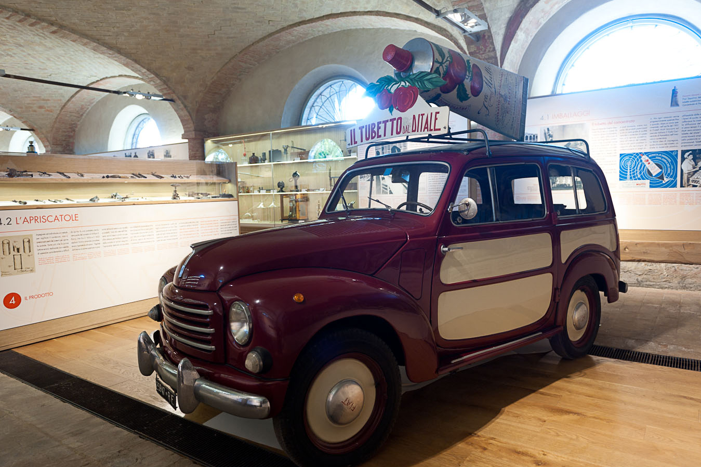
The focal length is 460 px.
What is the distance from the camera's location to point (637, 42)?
286 inches

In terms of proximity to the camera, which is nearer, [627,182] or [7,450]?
[7,450]

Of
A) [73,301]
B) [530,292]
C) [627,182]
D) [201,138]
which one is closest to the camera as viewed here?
[530,292]

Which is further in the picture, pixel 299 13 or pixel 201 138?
pixel 201 138

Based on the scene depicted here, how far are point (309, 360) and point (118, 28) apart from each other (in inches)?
409

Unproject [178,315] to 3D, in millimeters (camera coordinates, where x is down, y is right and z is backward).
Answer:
(428, -894, -2366)

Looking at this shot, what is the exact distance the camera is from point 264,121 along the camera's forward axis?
11.6 metres

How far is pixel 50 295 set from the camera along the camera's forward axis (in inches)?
181

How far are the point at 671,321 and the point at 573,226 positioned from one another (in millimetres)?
2342

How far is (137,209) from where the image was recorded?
5.28 m

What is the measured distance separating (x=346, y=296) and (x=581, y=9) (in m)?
7.36

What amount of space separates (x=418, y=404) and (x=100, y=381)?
2.44 metres

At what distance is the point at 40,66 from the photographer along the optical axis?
1309 cm

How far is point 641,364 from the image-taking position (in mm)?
3648

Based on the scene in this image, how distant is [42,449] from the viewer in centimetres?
252

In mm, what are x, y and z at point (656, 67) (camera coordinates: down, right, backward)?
(-2552, 4694, -7108)

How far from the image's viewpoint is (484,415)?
2837mm

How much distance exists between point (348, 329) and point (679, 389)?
2519 millimetres

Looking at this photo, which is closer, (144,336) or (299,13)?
(144,336)

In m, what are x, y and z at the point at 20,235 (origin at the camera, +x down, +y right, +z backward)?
(0.02, -3.17, -4.34)

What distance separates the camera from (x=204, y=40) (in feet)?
33.6

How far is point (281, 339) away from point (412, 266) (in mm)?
913

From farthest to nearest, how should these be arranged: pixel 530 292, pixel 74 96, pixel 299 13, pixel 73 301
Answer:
1. pixel 74 96
2. pixel 299 13
3. pixel 73 301
4. pixel 530 292
